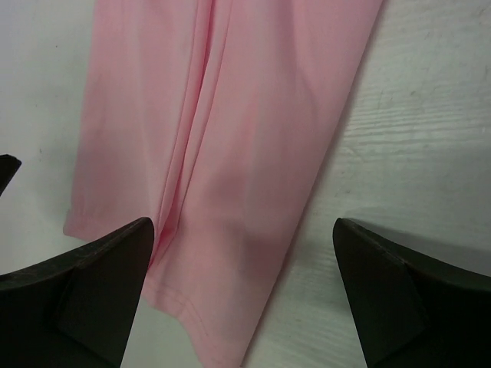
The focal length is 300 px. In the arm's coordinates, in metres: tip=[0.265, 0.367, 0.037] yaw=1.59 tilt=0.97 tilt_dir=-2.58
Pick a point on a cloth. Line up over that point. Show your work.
Cloth: pixel (215, 97)
Going straight down, the gripper lands at: (258, 218)
Error right in the image ≈ -0.030 m
Error up in the image ≈ 0.068 m
Image right, in the arm's axes = (cos(yaw), sin(yaw)) = (cos(1.59), sin(1.59)) = (-0.019, 1.000)
Image up, in the arm's axes = (-sin(yaw), cos(yaw)) = (-1.000, -0.019)
Move = error right · image right + error up · image up = -0.030 · (-0.019, 1.000) + 0.068 · (-1.000, -0.019) = (-0.067, -0.031) m
New position = tip + move = (0.265, 0.367) + (-0.067, -0.031) = (0.198, 0.336) m
Distance to move = √((-0.067)² + (-0.031)²) = 0.074 m
Lined up already (within 0.02 m)? 0.074 ≥ 0.02, so no
